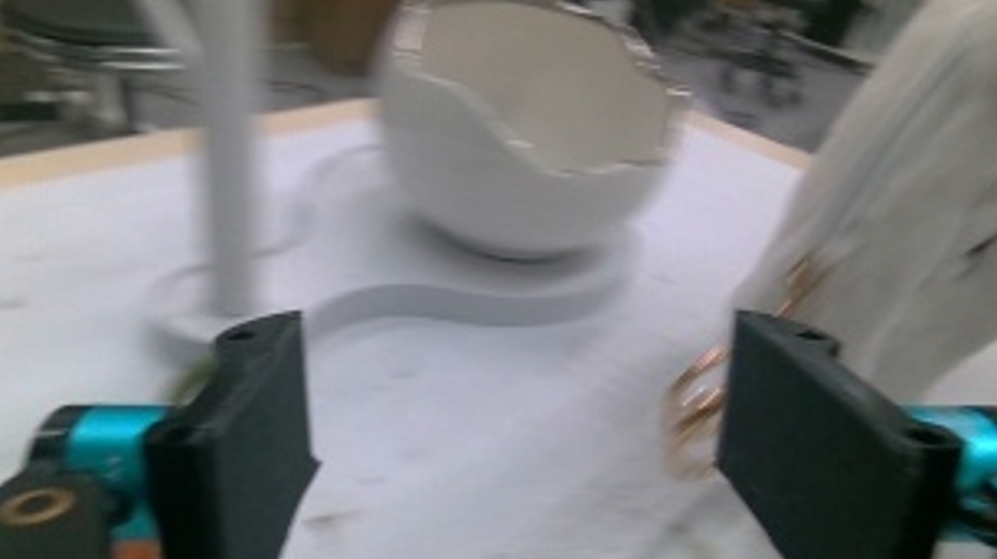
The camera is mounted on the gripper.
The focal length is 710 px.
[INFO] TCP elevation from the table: 0.098 meters
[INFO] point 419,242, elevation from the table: 0.015 meters
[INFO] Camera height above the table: 0.169 meters
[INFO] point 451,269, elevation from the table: 0.015 meters
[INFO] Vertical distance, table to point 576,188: 0.065 meters
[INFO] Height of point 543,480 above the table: 0.000 meters
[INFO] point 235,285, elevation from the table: 0.025 meters
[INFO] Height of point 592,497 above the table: 0.000 meters
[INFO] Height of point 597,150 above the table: 0.056 meters
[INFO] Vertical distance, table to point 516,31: 0.099 meters
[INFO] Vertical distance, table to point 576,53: 0.094 meters
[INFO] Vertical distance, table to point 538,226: 0.044 meters
